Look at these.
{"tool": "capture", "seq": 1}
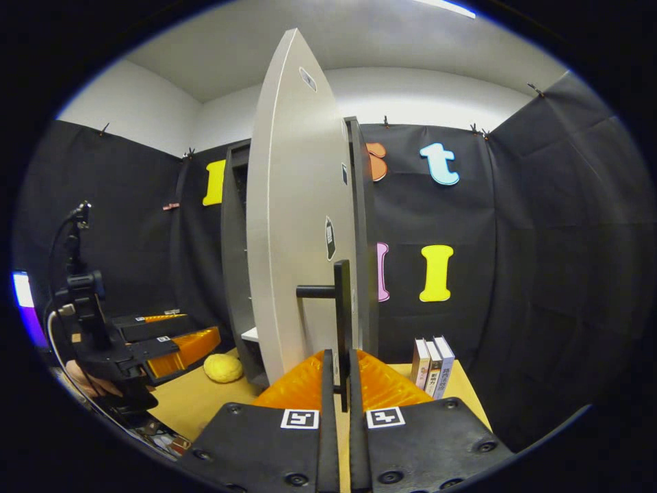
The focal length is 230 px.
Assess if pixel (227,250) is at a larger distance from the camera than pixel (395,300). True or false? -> False.
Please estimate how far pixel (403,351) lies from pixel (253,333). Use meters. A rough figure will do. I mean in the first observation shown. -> Looks like 0.72m.
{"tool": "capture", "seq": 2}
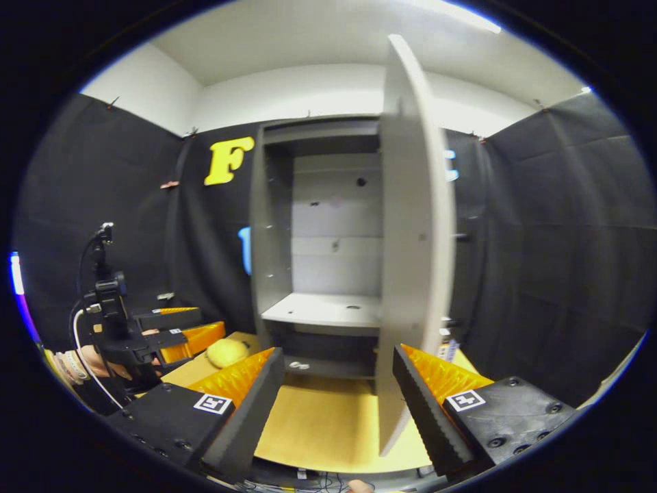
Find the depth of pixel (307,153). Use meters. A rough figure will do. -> Somewhere near 0.73m.
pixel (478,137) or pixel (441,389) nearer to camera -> Pixel (441,389), I think.
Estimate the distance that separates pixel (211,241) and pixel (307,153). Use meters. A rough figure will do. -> About 0.65m, straight-line.
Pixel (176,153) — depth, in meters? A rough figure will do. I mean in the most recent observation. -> The depth is 0.98m.
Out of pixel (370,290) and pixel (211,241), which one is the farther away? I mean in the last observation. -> It's pixel (211,241).
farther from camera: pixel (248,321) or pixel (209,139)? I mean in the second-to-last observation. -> I'd go with pixel (209,139).
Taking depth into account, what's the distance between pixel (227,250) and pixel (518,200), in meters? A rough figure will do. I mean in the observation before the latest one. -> That's roughly 1.15m.
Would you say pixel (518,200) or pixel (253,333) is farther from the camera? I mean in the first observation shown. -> I'd go with pixel (518,200).
